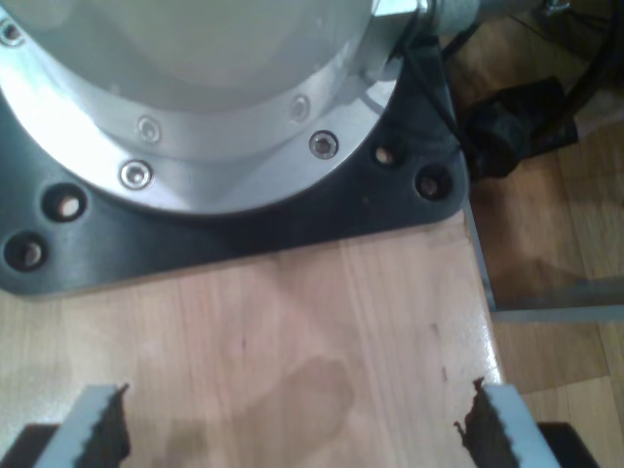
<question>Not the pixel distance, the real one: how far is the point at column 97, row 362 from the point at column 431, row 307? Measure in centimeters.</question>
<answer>10.4 cm.</answer>
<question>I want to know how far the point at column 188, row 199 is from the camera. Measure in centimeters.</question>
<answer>17.1 cm.</answer>
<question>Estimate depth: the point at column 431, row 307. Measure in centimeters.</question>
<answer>19.1 cm.</answer>
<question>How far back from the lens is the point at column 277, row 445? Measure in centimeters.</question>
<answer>18.0 cm.</answer>
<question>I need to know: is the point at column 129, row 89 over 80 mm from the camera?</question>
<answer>Yes.</answer>
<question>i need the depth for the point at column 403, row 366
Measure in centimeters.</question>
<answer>18.8 cm.</answer>
